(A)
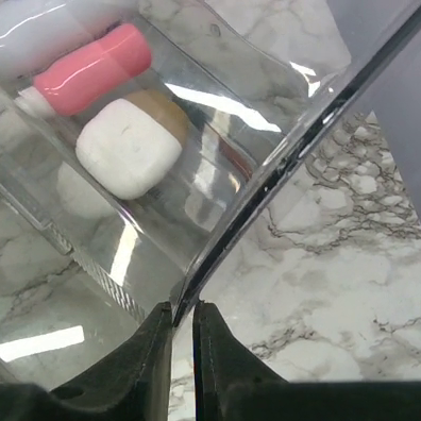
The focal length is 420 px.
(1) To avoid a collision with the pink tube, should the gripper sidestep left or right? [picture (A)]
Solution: right
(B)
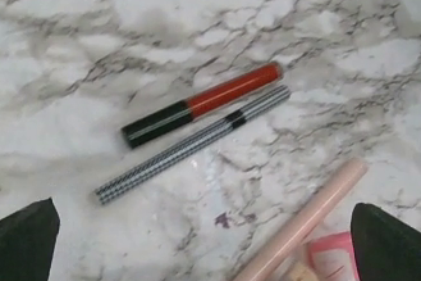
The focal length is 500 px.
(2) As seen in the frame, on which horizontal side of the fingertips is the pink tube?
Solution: right
